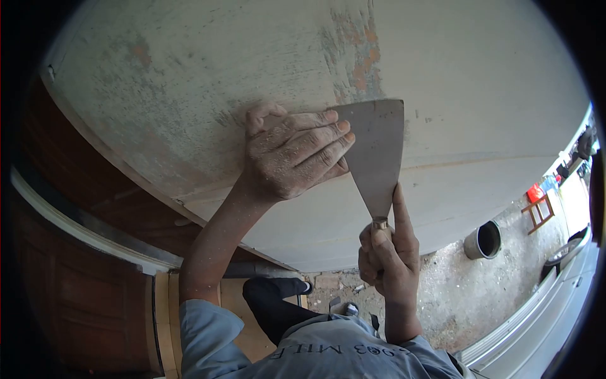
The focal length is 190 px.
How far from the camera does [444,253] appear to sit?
1.27 metres

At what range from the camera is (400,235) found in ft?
0.63

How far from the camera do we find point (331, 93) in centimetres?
14.9

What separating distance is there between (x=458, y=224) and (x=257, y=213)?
1.54 meters

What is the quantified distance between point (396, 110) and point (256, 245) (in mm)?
546

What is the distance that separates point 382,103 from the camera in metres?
0.15

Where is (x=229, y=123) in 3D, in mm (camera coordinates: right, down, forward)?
(-75, -71, 166)

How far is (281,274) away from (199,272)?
1.10 meters

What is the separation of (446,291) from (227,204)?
167.2cm

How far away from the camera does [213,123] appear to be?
0.532ft

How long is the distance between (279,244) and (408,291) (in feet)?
1.54

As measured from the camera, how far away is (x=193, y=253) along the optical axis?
9.39 inches

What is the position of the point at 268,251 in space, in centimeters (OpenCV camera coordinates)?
(-13.8, 18.5, 64.4)

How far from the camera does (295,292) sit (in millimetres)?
880

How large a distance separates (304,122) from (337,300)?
2.168 feet

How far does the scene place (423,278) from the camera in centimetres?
122.3

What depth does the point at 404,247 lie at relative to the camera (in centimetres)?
18.9

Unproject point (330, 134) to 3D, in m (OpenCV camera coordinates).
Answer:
(0.018, -0.051, 0.152)
